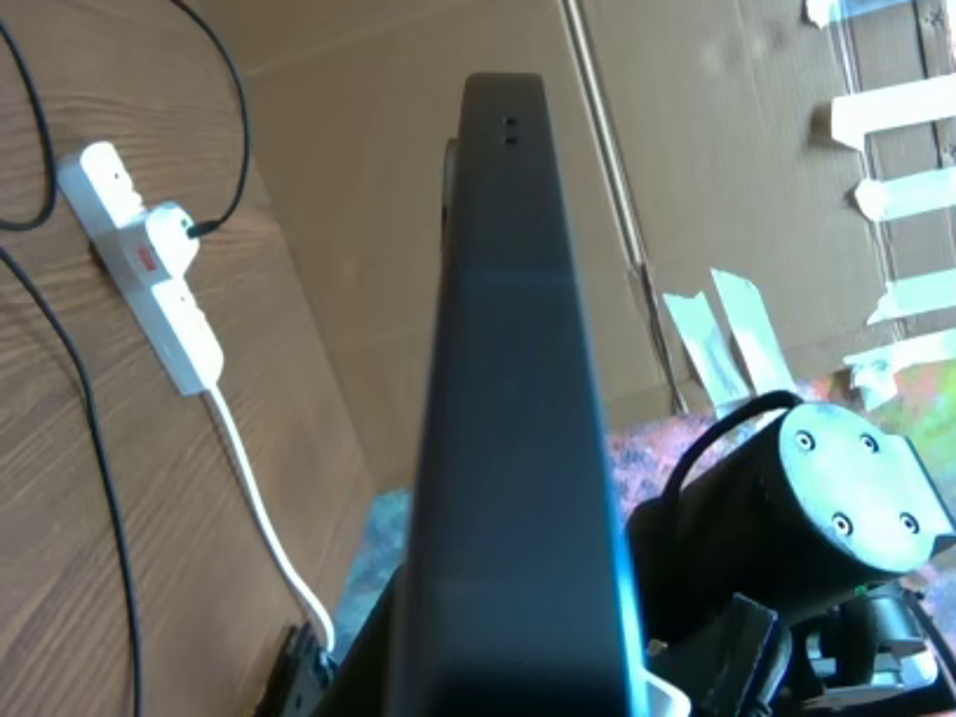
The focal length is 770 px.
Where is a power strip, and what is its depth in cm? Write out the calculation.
Location: (139, 236)
Edge pixels: (92, 146), (221, 367)
Apparent size = sqrt((221 - 92)^2 + (367 - 146)^2) = 256 px
True size: about 19.9 cm
Distance from the camera = focal length * true size / apparent size = 770 * 19.9 / 256 = 59.9 cm
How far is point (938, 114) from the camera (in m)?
0.939
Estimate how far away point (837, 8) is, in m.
0.911
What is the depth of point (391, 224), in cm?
101.1
